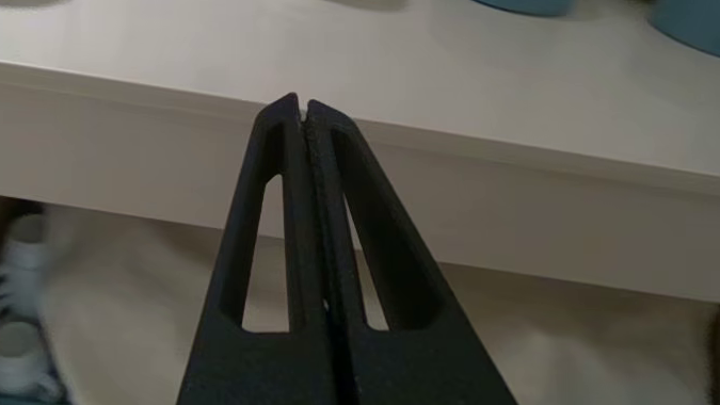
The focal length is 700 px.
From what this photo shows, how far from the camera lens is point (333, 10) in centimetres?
53.5

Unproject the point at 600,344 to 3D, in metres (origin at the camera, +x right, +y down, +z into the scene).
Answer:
(0.229, 0.137, 0.738)

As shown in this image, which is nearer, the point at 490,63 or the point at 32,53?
the point at 32,53

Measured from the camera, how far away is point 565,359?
2.360ft

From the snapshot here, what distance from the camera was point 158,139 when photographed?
40.6 centimetres

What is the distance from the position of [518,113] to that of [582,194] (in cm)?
6.2

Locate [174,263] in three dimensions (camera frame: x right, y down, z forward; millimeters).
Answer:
(-189, 62, 694)

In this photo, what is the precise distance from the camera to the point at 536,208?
1.503 ft

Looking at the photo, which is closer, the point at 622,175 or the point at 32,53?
the point at 32,53

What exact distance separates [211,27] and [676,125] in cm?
31.6

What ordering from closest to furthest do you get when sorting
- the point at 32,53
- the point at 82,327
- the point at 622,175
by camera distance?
the point at 32,53 → the point at 622,175 → the point at 82,327

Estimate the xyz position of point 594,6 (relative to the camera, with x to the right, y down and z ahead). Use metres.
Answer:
(0.212, -0.181, 0.668)

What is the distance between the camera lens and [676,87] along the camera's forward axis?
0.55 metres

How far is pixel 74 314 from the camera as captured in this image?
2.172 ft

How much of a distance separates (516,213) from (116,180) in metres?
0.25

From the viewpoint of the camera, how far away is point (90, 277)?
2.203ft

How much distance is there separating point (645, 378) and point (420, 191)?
436mm

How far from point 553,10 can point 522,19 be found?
36 mm

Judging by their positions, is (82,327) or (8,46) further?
(82,327)

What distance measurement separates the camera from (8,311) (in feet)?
2.36

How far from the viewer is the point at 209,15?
0.48m

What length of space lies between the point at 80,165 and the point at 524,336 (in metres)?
0.47

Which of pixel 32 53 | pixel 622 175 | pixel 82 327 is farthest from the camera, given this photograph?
pixel 82 327
